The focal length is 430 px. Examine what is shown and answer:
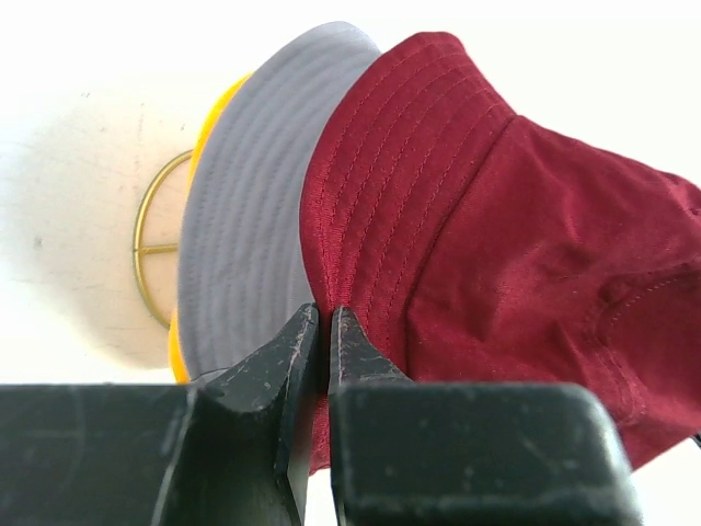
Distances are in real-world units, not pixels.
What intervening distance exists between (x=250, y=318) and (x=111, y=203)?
0.13 metres

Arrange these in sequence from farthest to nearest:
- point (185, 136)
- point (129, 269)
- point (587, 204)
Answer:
point (185, 136) > point (129, 269) > point (587, 204)

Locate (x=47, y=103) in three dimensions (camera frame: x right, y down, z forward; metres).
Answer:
(-0.150, -0.083, 0.217)

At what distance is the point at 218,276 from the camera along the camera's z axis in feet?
0.63

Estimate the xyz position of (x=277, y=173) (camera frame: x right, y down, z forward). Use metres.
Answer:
(-0.030, -0.043, 0.197)

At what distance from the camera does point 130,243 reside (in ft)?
0.88

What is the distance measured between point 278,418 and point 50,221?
0.22 meters

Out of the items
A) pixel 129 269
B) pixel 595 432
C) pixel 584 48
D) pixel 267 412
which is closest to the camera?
pixel 595 432

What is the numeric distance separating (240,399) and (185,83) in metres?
0.28

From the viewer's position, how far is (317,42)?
228 mm

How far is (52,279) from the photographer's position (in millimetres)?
228

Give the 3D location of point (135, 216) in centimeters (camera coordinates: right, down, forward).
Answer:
(-13.0, -3.2, 27.0)

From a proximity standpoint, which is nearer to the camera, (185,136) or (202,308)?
(202,308)

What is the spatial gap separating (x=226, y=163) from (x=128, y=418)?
17.5 cm

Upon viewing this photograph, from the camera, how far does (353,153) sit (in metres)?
0.17

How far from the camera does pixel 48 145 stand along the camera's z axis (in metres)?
0.22

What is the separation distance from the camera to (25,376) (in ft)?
0.72

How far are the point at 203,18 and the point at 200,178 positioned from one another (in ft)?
0.59

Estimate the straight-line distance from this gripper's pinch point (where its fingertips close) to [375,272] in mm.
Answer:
28

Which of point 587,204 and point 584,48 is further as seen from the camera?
point 584,48

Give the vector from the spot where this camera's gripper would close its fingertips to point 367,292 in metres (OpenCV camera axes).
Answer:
(0.015, -0.007, 0.013)

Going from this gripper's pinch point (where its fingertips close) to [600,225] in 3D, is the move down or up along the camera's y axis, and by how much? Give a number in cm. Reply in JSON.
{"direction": "up", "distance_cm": 3.6}

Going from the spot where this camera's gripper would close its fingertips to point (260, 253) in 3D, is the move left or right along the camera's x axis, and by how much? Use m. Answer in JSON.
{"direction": "left", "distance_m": 0.031}

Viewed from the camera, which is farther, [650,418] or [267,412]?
[650,418]

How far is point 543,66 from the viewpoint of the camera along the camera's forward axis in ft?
2.21

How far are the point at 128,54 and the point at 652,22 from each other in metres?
0.64

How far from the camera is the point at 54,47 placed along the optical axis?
0.22m
